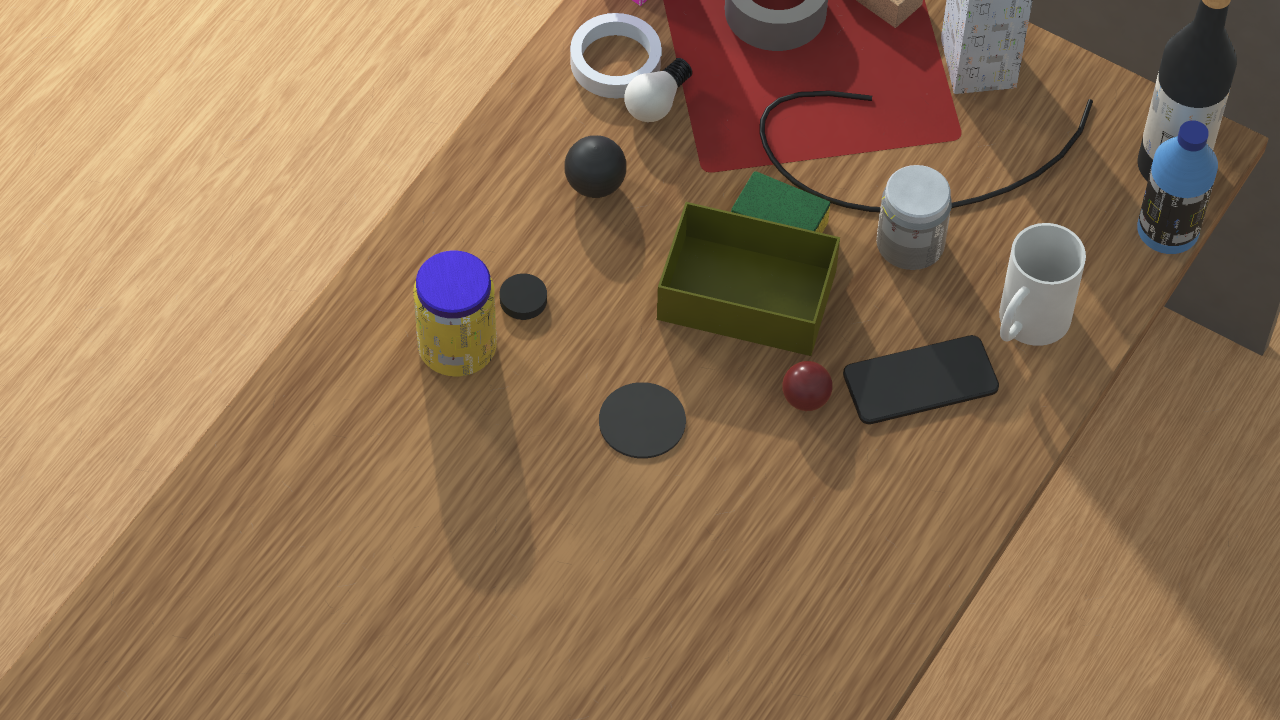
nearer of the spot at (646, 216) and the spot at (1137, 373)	The spot at (646, 216).
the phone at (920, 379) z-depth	3.30 metres.
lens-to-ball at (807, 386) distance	3.24 metres.
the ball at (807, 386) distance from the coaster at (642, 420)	0.17 metres.
